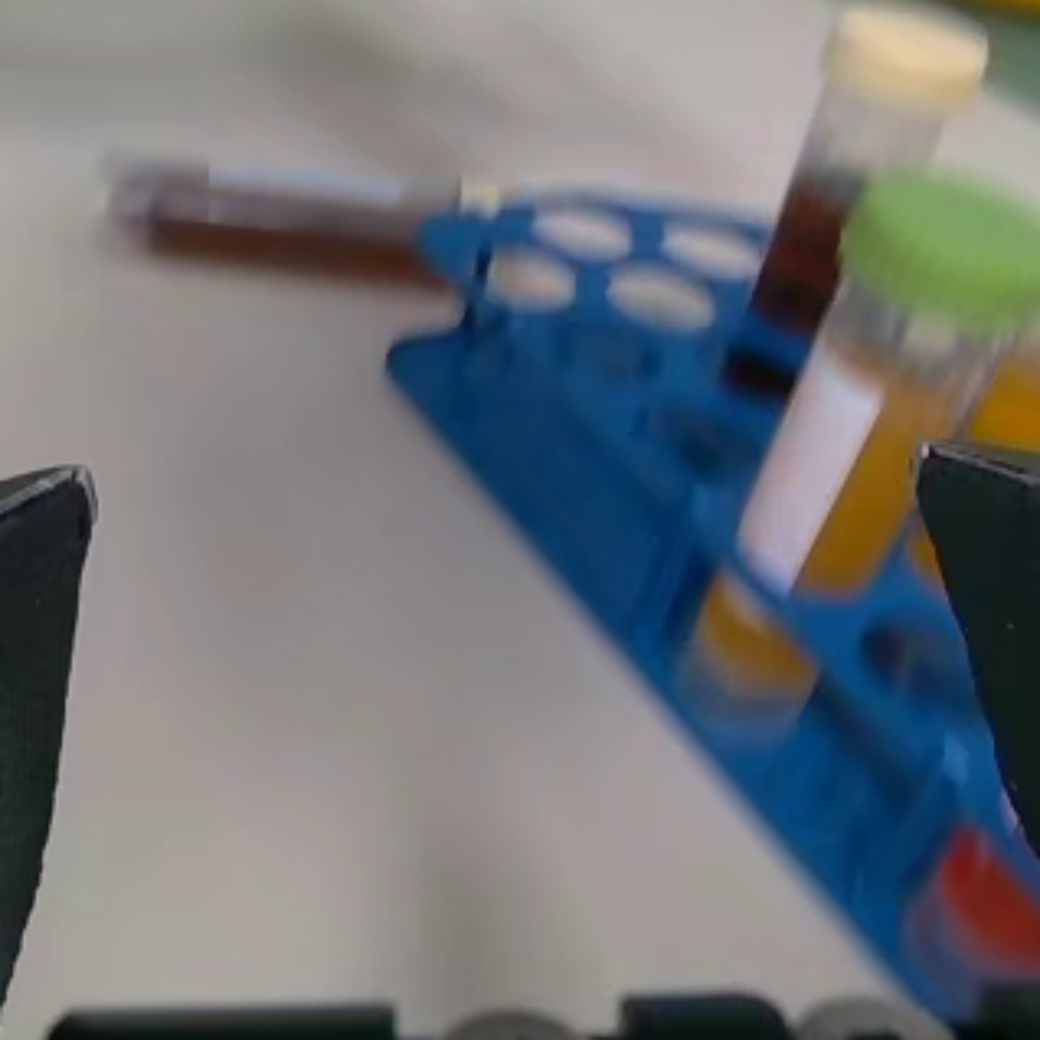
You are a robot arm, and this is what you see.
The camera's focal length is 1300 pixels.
Measured across, the white label at (x=835, y=403) comes to 14mm.
The picture puts the white label at (x=835, y=403) at a depth of 225mm.
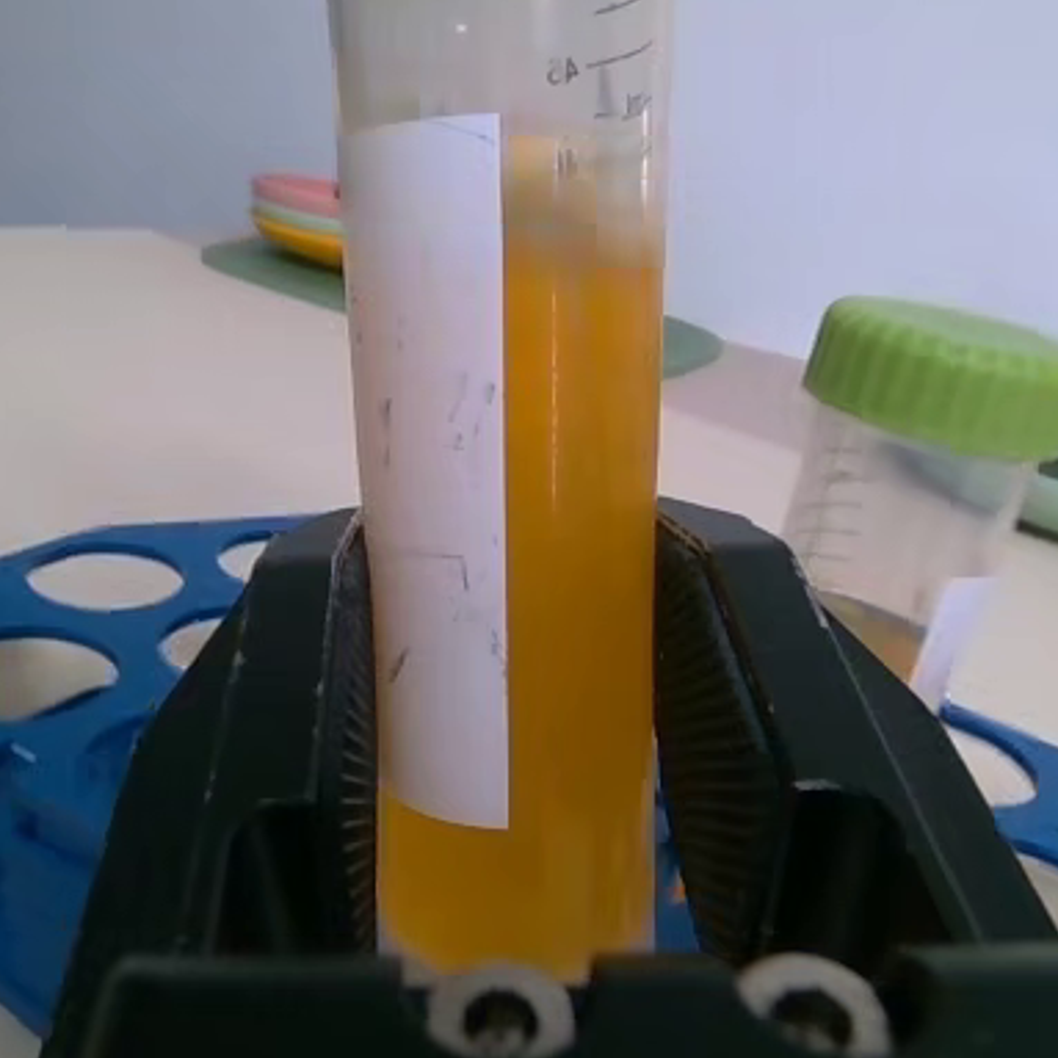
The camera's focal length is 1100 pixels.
The picture puts the white label at (x=415, y=180) at a depth of 83mm.
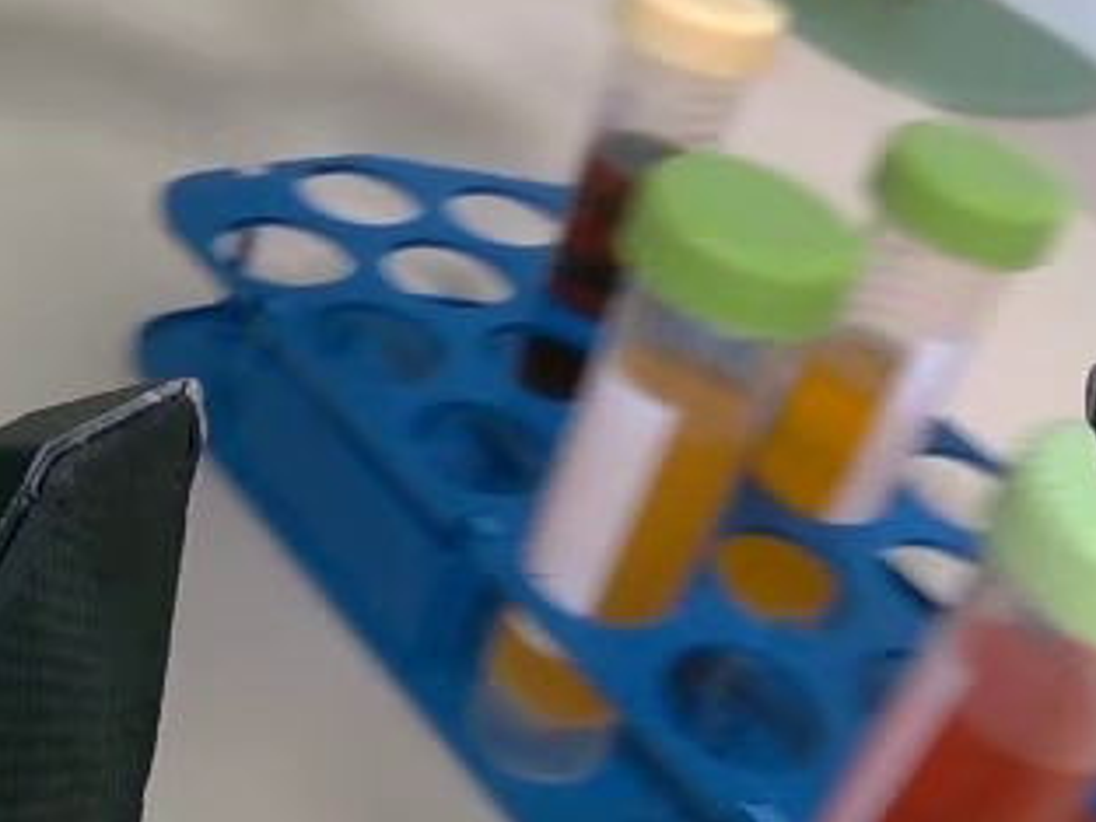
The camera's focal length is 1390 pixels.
The picture puts the white label at (x=625, y=424) at a depth of 218mm.
